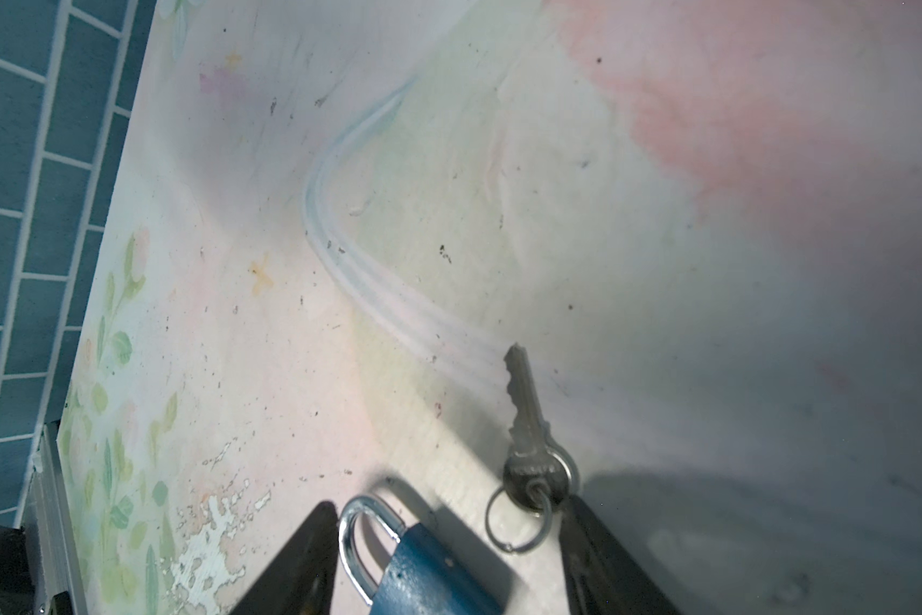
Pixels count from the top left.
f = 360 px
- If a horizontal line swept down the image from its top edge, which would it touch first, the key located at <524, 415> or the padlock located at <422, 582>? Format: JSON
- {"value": "the key"}
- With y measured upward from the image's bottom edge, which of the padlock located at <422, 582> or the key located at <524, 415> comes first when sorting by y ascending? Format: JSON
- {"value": "the padlock"}
